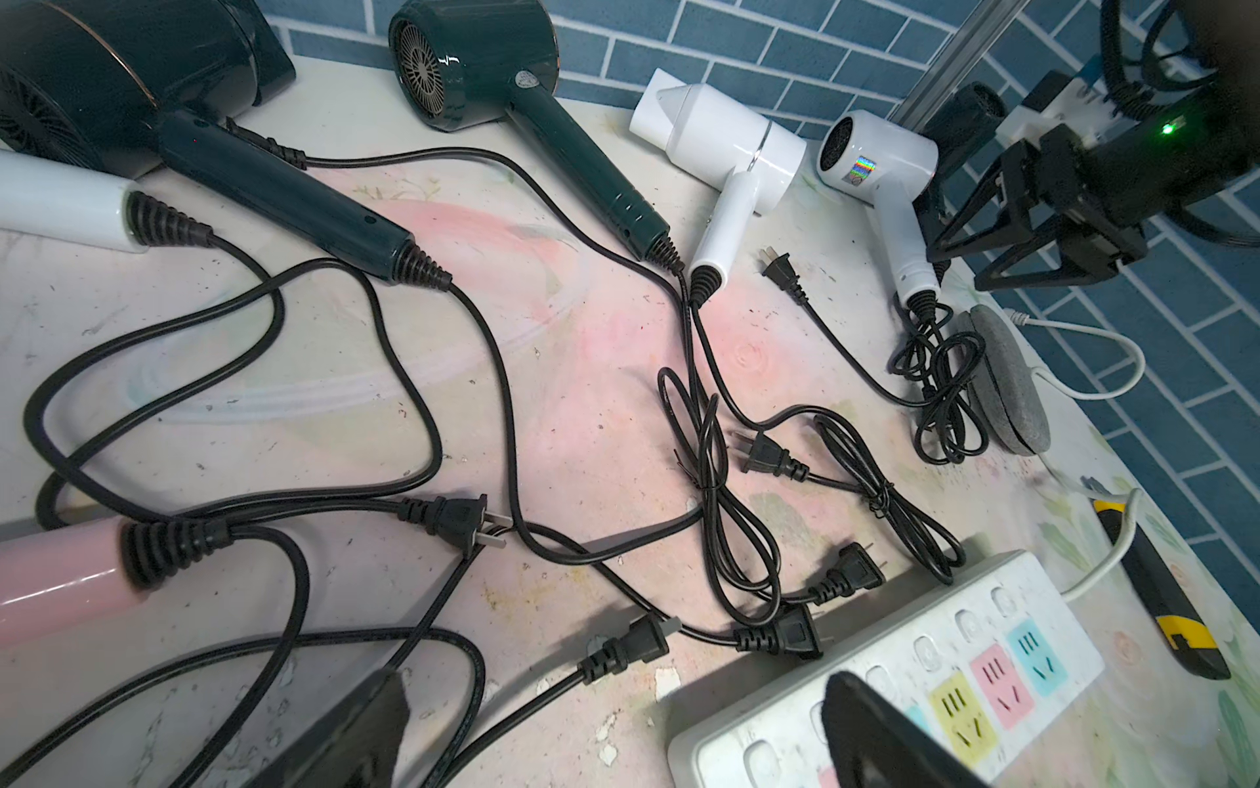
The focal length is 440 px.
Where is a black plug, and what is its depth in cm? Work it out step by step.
Location: (789, 635)
Edge pixels: (736, 644), (814, 629)
Span in pixels = √((814 - 736)² + (644 - 629)²) = 79 px
Physical span ≈ 4.5 cm
Distance = focal length · physical span / span in pixels = 440 · 4.5 / 79 = 25.1 cm
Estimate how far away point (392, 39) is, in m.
0.311
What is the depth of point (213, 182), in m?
0.232
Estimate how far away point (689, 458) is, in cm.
28.1
